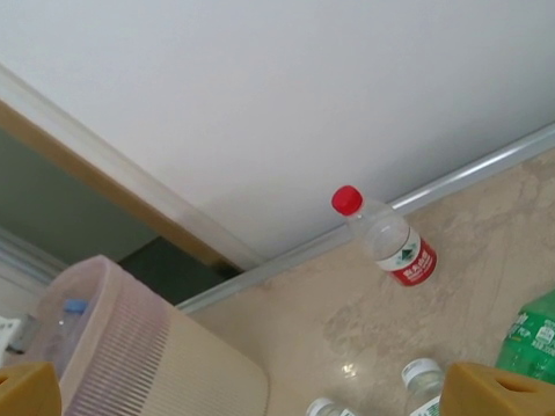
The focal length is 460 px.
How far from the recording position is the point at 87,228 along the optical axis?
280.1cm

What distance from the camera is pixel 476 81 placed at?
627mm

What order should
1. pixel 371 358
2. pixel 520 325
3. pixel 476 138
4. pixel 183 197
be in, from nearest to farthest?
pixel 520 325 → pixel 371 358 → pixel 476 138 → pixel 183 197

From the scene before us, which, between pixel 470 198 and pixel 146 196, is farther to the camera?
pixel 146 196

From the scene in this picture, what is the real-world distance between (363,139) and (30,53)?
0.509 m

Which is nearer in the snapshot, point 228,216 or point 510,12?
point 510,12

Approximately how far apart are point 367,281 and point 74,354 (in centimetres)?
39.5

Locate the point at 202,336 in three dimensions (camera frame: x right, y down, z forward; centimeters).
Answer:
(-10.1, 17.2, 60.2)

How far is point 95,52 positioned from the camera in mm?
636

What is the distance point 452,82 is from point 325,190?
0.265 m

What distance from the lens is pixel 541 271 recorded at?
1.626 ft

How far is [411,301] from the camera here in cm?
58.4

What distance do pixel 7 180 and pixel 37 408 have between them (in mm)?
2805

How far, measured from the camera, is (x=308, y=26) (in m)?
0.589

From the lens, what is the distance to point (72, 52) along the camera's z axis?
2.096 ft

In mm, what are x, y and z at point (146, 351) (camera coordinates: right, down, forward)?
(-152, 167, 515)

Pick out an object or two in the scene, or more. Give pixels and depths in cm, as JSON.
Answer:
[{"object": "red-capped bottle", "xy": [387, 240], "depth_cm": 53.0}, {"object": "green bottle", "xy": [552, 331], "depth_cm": 39.7}, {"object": "bin", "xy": [155, 396], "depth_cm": 51.0}]

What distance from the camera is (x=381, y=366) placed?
55.8 cm
